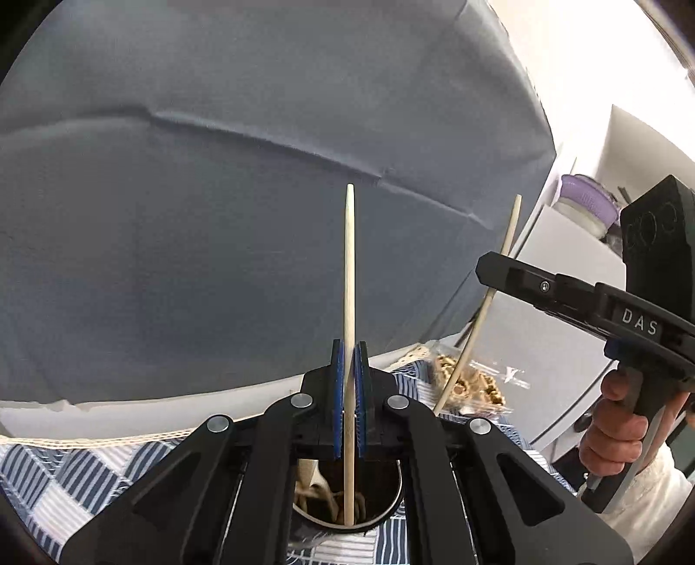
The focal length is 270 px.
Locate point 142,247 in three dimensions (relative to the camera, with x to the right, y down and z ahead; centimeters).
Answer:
(-15.4, -2.6, 15.6)

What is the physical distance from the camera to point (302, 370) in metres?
0.388

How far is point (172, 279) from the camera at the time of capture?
0.614ft

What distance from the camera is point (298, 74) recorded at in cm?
14.8

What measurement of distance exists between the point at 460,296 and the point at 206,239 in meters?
0.548

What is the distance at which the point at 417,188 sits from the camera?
0.940ft

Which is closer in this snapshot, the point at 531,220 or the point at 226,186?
the point at 226,186

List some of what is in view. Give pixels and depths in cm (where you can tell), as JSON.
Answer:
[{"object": "big grey sheet", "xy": [216, 217], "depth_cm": 18.2}, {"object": "checked tablecloth", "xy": [65, 483]}]

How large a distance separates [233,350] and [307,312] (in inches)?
3.88

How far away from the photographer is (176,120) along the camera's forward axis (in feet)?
0.400

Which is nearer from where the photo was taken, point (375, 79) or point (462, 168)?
point (375, 79)

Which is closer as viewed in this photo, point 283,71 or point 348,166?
point 283,71

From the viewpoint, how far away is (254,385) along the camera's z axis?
0.343 m

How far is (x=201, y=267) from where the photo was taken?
198 millimetres

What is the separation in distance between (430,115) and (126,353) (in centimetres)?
39.7

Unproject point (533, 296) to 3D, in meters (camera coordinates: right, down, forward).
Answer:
(0.094, 0.007, 0.111)

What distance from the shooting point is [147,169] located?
0.423ft
